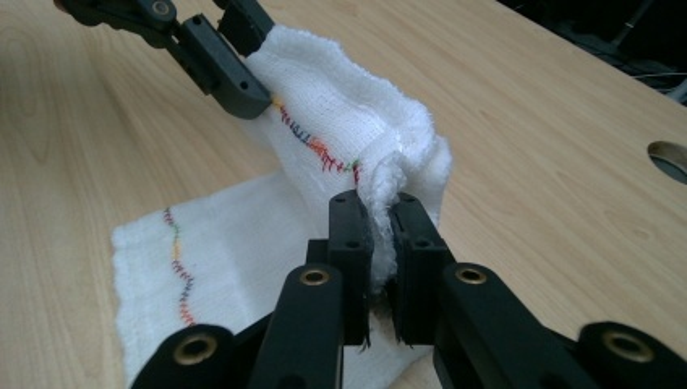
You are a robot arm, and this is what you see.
* **closest between the point at column 415, row 370 and the cloth at pixel column 341, row 136:** cloth at pixel column 341, row 136
* **deeper of the point at column 553, row 302 and the point at column 227, row 70:** point at column 553, row 302
* **the point at column 423, row 269 depth value (m):** 0.074
* **larger camera distance the point at column 216, row 260 or the point at column 378, row 89:** point at column 216, row 260
* **line length the cloth at pixel column 341, row 136 to the point at column 378, row 89 (m):** 0.017
